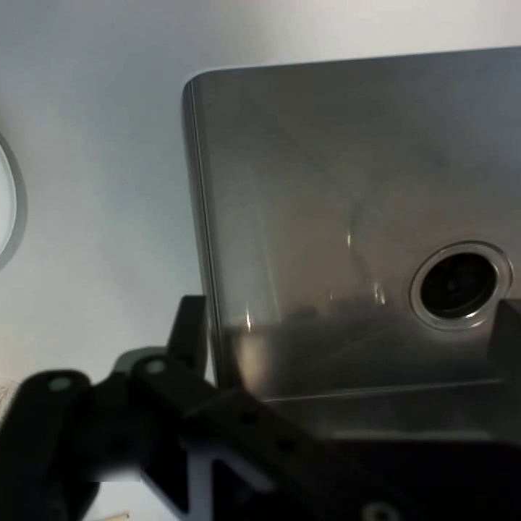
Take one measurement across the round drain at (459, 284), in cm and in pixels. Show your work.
Physical span ≈ 11.5 cm
Opposite edges: (427, 323), (492, 246)
Apparent span = sqrt((492 - 427)^2 + (323 - 246)^2) = 101 px
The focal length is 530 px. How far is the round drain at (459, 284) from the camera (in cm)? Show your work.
Depth = focal length * physical span / apparent span = 530 * 11.5 / 101 = 60.3 cm
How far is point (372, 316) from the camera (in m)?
0.621
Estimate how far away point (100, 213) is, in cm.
36.4
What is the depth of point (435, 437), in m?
0.619
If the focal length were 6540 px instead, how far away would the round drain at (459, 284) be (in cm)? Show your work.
Depth = focal length * physical span / apparent span = 6540 * 11.5 / 101 = 744.7 cm
